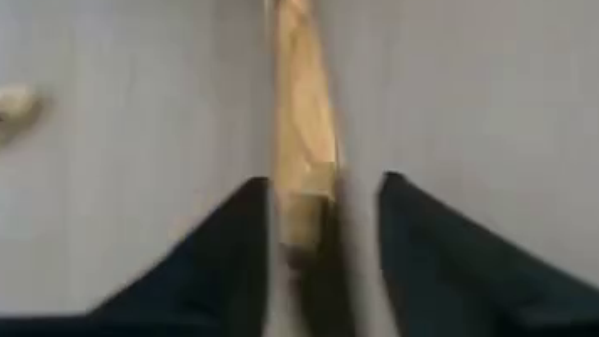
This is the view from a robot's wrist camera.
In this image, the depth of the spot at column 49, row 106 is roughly 16.6cm.
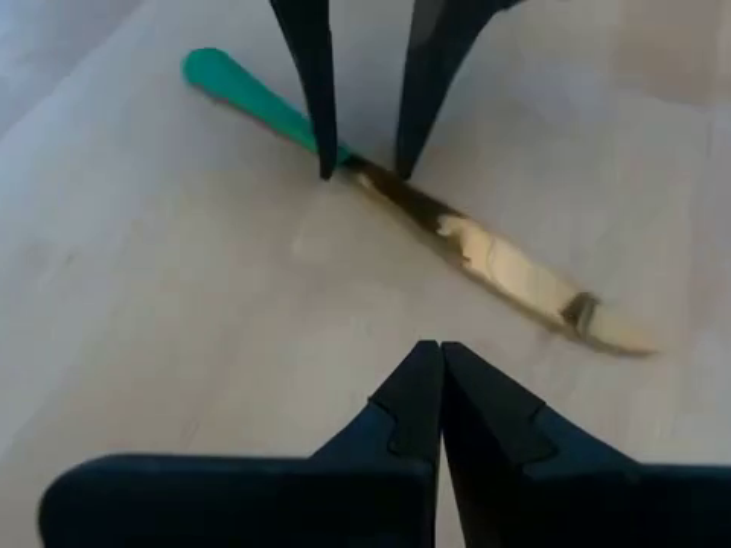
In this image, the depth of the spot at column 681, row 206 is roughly 18.9cm.
